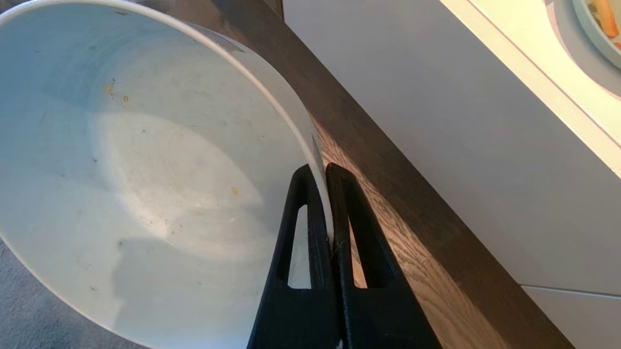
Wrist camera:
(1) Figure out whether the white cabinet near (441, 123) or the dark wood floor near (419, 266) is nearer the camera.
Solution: The white cabinet
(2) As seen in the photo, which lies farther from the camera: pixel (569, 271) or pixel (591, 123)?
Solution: Pixel (569, 271)
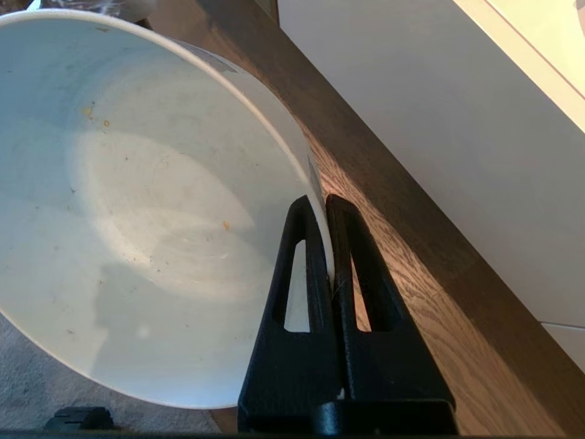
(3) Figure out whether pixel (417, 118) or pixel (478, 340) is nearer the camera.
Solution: Pixel (417, 118)
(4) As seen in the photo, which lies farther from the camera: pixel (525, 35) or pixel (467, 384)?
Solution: Pixel (467, 384)
